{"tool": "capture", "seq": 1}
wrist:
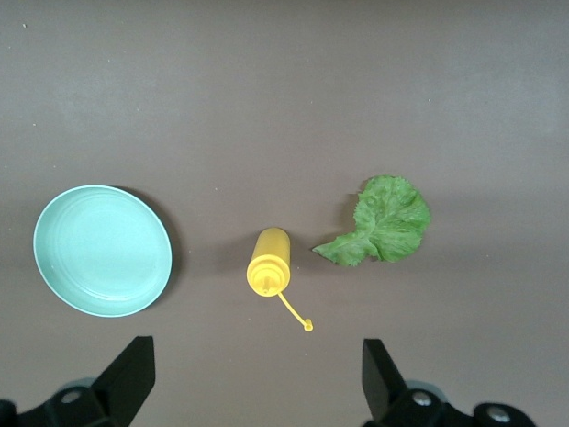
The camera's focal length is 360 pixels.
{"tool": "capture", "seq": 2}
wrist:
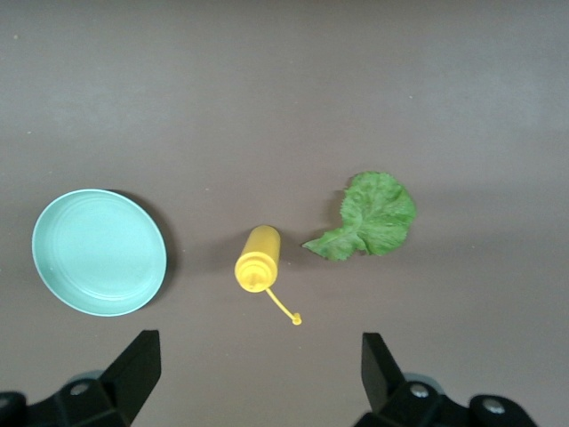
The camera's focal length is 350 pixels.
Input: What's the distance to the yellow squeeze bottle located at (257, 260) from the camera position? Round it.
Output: 38 cm.
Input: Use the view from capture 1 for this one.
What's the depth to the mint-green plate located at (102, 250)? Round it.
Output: 52 cm.
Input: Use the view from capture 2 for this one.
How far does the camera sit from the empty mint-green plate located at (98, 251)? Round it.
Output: 52 cm.
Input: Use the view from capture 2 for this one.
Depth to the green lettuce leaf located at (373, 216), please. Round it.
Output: 50 cm.
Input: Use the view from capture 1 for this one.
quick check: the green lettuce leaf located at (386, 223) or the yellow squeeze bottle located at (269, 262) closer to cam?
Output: The yellow squeeze bottle.
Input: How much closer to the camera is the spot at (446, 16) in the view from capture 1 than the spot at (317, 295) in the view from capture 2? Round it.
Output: 9 cm.
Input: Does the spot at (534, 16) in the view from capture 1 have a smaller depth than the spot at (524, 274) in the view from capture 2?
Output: Yes.
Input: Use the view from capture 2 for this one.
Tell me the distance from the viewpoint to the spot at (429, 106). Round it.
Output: 47 cm.
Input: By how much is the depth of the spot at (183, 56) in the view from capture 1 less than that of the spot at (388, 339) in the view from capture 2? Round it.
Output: 9 cm.
